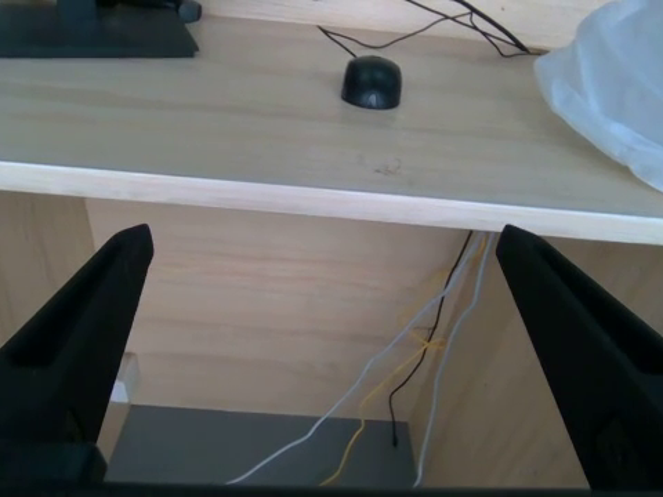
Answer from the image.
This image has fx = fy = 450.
ok so the spot at pixel (499, 438) and the spot at pixel (316, 390), which one is further away from the camera in this shot The spot at pixel (316, 390)
ok so the spot at pixel (194, 443) and the spot at pixel (6, 275), which one is further away from the camera in this shot The spot at pixel (194, 443)
The spot at pixel (308, 418) is how far from the camera? About 1116 millimetres
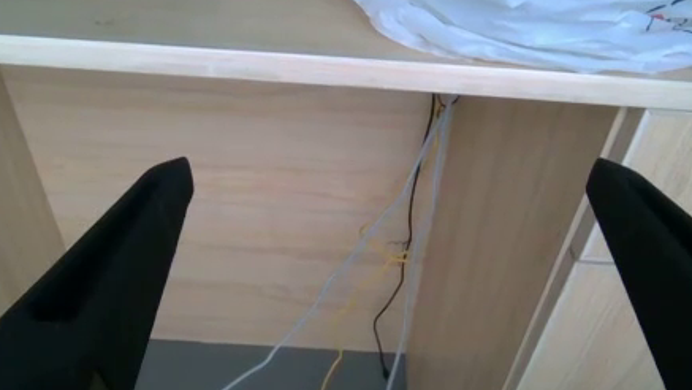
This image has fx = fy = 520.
ok so the spot at pixel (19, 18) and the spot at pixel (300, 175), which one is further away from the camera in this shot The spot at pixel (300, 175)
ok so the spot at pixel (640, 373) and the spot at pixel (436, 340), which one is further away from the camera in this shot The spot at pixel (436, 340)
The spot at pixel (200, 130) is how far from the camera? About 844 millimetres
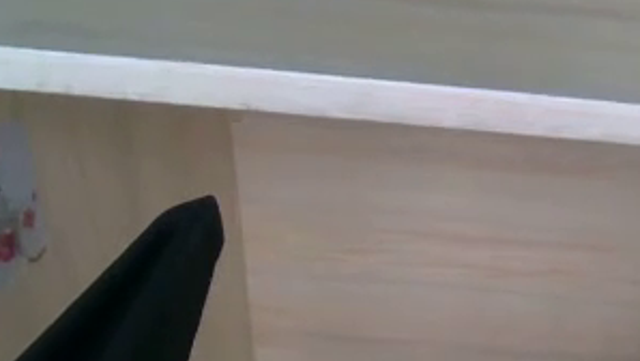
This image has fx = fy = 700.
ok so the spot at pixel (482, 104) and the spot at pixel (409, 31), which one is further away from the camera in this shot The spot at pixel (409, 31)
ok so the spot at pixel (553, 213) and the spot at pixel (136, 110), which one is further away from the camera in this shot The spot at pixel (553, 213)
The spot at pixel (467, 323) is how far from the camera? About 913 millimetres
